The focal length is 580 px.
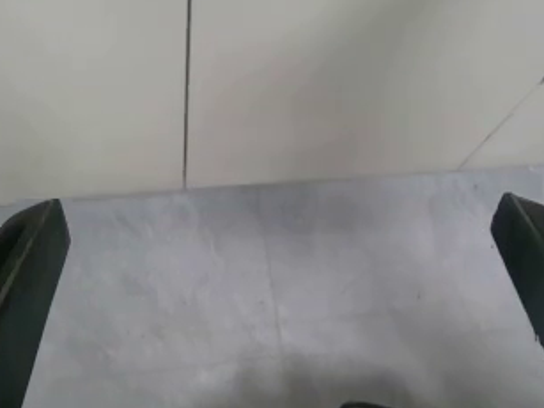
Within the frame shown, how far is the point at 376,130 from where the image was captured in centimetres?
72.8

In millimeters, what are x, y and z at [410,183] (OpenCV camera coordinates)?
(231, -33, 986)

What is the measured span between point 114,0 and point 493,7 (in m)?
0.34

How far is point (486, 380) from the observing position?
861 mm

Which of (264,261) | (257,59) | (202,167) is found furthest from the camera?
(264,261)

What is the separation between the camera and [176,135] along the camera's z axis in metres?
0.65

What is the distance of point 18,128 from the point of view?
58.9 centimetres

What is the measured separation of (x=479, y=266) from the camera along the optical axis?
940 millimetres

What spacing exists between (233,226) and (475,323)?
406mm

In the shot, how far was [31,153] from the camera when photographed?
63.7cm

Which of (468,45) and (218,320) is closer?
(468,45)

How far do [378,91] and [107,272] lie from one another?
468mm

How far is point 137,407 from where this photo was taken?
0.77 meters

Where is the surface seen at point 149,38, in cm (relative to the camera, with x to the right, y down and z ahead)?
(-10.6, -14.2, 49.9)

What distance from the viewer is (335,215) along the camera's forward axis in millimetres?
938

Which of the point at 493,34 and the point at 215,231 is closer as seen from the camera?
the point at 493,34

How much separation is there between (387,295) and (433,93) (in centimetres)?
35.1

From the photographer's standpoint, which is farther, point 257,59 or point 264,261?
point 264,261

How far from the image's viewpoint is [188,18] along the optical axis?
489 mm

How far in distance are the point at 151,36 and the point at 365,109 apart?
276 millimetres

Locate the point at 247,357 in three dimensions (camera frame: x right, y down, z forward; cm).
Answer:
(-3.7, 22.3, 82.1)

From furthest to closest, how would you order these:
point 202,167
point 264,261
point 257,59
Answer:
point 264,261, point 202,167, point 257,59

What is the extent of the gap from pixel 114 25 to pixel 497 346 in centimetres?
72.7
